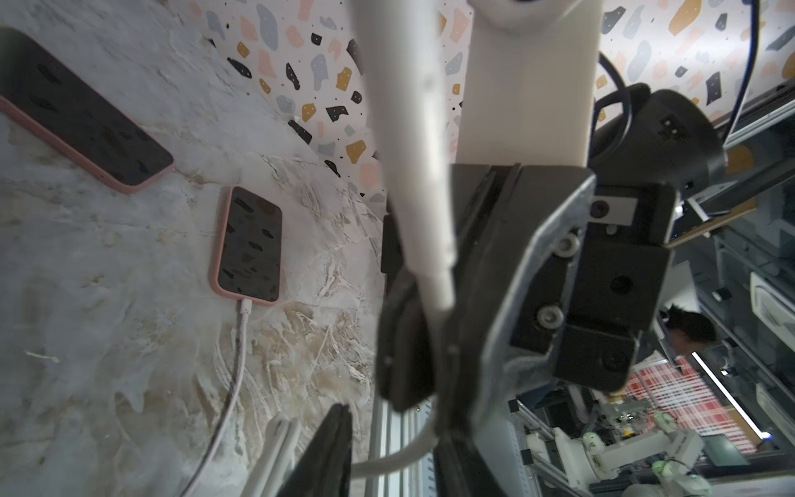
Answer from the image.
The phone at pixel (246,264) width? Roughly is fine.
7 cm
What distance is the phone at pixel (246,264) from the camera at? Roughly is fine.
32 cm
